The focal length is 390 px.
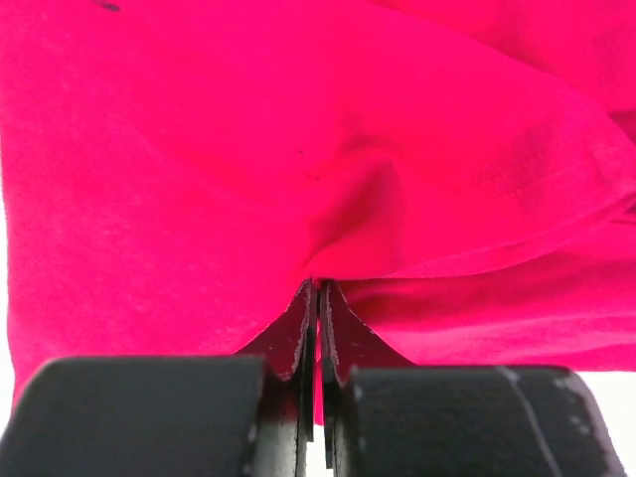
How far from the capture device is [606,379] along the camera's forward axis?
0.574 feet

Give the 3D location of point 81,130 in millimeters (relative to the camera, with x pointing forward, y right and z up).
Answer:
(139, -87, 40)

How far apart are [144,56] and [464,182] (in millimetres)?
116

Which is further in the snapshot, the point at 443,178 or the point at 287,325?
the point at 443,178

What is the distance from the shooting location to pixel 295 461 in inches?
2.54

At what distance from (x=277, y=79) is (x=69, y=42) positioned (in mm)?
70

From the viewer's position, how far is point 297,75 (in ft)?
0.42

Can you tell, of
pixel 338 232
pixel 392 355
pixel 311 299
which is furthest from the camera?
pixel 338 232

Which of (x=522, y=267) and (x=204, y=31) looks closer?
(x=204, y=31)

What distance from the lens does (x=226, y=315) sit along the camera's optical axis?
0.551 ft

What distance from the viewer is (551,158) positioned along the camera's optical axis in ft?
0.42

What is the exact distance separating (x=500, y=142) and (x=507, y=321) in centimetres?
6.6

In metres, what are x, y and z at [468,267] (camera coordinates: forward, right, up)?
(0.141, 0.053, -0.010)

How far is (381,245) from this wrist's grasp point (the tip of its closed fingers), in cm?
2.9

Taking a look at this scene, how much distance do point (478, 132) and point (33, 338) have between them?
21.1cm

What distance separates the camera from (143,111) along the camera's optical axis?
135 mm

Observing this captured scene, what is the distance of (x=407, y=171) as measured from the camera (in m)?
0.14

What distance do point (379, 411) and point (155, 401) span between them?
18mm

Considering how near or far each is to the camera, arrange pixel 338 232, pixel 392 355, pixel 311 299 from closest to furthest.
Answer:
1. pixel 392 355
2. pixel 311 299
3. pixel 338 232

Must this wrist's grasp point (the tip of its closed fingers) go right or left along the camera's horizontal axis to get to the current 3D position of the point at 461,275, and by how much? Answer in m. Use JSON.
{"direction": "right", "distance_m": 0.055}

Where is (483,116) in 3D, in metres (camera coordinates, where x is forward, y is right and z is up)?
(0.127, 0.052, 0.040)

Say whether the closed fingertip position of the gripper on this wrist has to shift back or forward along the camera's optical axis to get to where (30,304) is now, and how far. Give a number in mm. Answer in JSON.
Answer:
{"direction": "forward", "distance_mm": 23}

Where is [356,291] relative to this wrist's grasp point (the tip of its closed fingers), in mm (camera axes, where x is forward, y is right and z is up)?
(4, 15, -2)

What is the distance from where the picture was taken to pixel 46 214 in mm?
154

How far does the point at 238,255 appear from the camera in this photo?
0.16 meters

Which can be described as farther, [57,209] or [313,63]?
[57,209]

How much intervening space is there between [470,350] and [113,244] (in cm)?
15.5
